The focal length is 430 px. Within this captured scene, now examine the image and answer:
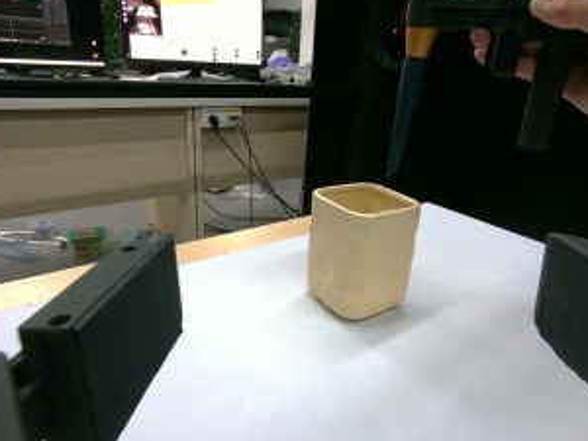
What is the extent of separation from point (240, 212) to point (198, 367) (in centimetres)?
209.7

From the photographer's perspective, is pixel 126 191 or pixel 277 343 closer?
pixel 277 343

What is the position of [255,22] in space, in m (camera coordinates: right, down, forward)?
(-0.168, -0.886, 1.924)

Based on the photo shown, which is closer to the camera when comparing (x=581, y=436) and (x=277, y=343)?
(x=581, y=436)

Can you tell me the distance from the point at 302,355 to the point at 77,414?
0.300 metres

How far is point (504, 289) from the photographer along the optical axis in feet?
1.538

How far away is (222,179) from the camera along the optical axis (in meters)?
1.819

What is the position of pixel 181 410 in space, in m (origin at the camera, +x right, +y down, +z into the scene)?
(-0.076, 0.130, 0.294)

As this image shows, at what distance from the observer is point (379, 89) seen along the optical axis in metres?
1.436

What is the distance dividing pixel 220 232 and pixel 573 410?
1.940 metres

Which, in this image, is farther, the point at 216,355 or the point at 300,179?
the point at 300,179

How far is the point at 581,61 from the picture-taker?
30.3cm

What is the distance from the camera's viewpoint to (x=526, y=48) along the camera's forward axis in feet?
1.059

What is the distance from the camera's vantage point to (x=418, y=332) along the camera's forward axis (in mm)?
387

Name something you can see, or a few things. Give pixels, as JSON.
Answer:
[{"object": "dark handle", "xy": [410, 116]}]

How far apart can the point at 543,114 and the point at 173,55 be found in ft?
5.896

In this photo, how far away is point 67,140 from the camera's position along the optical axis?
1.433 meters

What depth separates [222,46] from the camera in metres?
1.908
